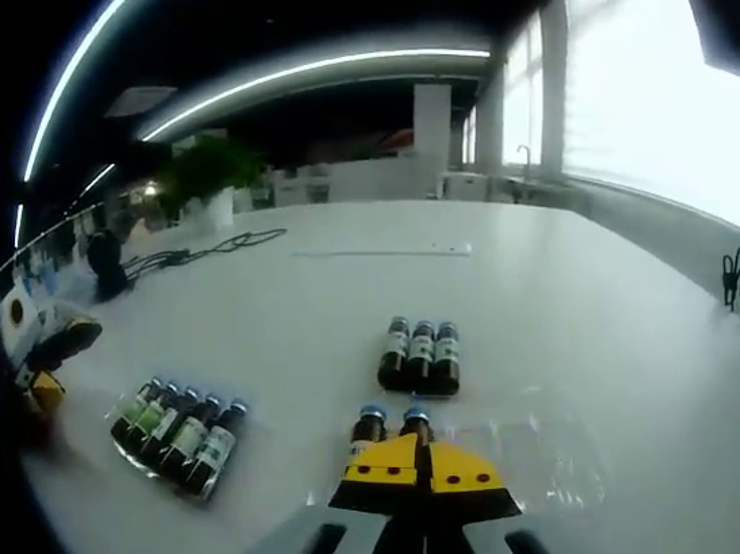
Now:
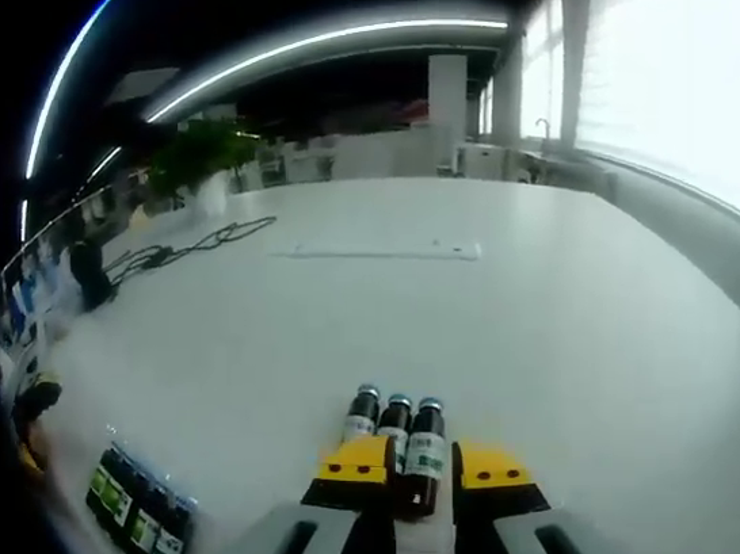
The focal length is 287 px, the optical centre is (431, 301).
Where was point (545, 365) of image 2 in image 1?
[530, 313]
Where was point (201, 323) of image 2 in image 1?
[235, 300]
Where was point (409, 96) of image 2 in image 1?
[395, 126]
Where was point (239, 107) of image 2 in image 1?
[230, 133]
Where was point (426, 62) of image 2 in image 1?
[412, 92]
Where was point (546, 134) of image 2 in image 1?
[527, 160]
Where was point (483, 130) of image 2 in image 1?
[466, 159]
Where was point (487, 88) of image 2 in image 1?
[470, 117]
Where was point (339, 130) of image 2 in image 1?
[326, 160]
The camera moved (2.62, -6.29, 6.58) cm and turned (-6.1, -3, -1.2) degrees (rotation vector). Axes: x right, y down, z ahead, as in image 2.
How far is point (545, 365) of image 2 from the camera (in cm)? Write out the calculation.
Same point in image 1: (530, 313)
Lens distortion: too large to triangulate
Estimated depth ~ 20.1 cm
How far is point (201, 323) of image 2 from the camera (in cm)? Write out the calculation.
Same point in image 1: (235, 300)
Lens distortion: too large to triangulate
Estimated depth ~ 24.1 cm
